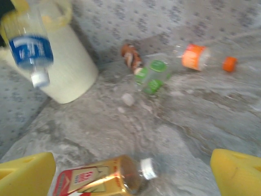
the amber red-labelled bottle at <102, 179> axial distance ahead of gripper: 10 centimetres
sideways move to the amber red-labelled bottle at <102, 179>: left: 5 centimetres
